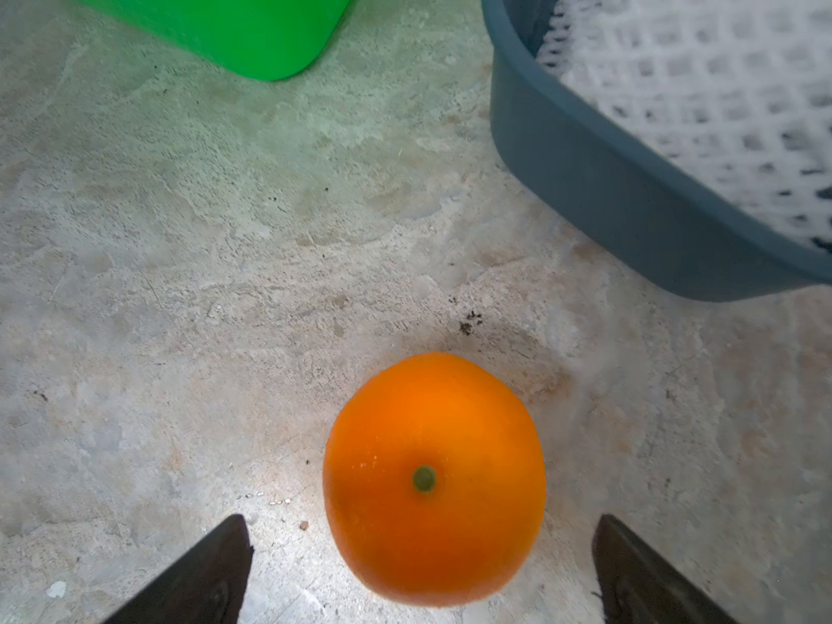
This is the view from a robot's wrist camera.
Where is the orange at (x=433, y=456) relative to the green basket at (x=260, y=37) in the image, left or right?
right
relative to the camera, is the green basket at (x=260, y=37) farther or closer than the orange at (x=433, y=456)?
farther
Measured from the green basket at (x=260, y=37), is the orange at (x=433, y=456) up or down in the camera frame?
down
